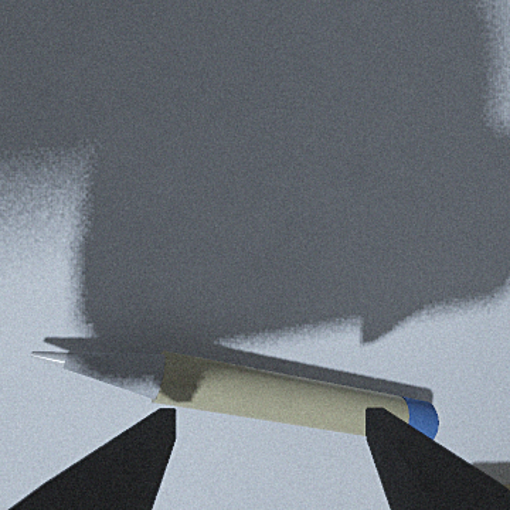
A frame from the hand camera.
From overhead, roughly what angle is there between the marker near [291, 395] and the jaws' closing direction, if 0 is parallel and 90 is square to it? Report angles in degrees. 16 degrees
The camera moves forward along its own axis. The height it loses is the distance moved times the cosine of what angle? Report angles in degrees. 18 degrees
